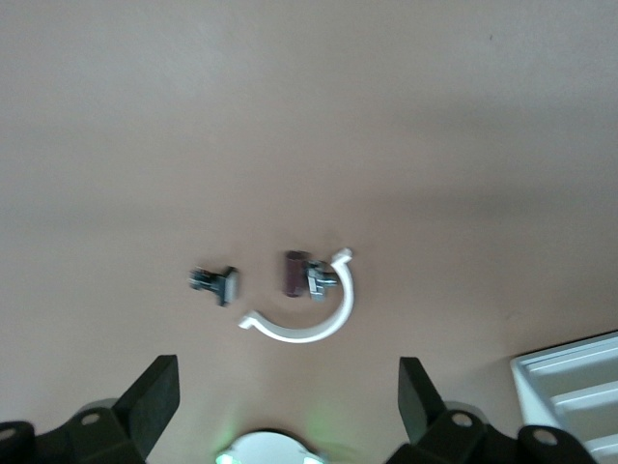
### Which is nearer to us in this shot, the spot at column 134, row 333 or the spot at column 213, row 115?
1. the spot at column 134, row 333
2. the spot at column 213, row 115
2.

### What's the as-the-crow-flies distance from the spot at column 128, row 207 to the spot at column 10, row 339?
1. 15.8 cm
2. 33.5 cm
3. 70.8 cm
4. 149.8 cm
2.

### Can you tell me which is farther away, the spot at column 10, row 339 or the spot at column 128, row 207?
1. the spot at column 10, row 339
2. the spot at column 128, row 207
1.

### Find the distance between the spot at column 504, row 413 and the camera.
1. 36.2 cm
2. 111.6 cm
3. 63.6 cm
3.

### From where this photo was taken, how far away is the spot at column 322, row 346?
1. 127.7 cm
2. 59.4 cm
2.

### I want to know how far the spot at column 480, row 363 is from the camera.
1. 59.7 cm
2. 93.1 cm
1.

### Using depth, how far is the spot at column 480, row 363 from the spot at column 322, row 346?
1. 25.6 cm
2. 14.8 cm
1.

